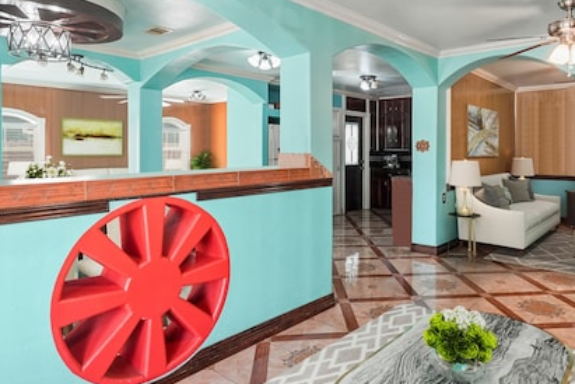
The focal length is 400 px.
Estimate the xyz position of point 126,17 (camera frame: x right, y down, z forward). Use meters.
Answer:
(-1.42, -1.57, 3.62)

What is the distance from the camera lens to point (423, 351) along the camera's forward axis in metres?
1.84

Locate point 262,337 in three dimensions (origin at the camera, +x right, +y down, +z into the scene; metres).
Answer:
(-0.16, 1.01, 2.98)

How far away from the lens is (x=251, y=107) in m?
6.66

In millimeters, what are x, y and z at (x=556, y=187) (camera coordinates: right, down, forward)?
(5046, -92, 7003)

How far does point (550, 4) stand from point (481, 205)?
2.68 meters

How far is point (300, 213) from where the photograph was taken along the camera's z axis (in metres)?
3.20

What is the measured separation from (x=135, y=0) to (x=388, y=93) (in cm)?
574

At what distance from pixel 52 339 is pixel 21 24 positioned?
7.92 ft

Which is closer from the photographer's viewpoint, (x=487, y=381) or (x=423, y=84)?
(x=487, y=381)

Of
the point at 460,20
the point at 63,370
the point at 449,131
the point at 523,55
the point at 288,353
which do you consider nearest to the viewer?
the point at 63,370

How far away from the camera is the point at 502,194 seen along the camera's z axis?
5299mm

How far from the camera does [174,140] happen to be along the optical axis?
1004 cm

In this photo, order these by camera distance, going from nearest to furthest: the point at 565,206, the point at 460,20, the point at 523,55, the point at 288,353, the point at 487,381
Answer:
the point at 487,381
the point at 288,353
the point at 460,20
the point at 523,55
the point at 565,206

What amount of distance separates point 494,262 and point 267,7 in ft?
12.5

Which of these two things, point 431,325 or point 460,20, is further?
point 460,20

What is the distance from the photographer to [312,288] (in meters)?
3.36

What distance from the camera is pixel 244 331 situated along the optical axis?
9.44ft

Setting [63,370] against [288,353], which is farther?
[288,353]

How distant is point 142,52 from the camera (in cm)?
482

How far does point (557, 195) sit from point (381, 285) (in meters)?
5.16

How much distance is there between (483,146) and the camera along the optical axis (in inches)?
235

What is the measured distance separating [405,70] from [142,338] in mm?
3781
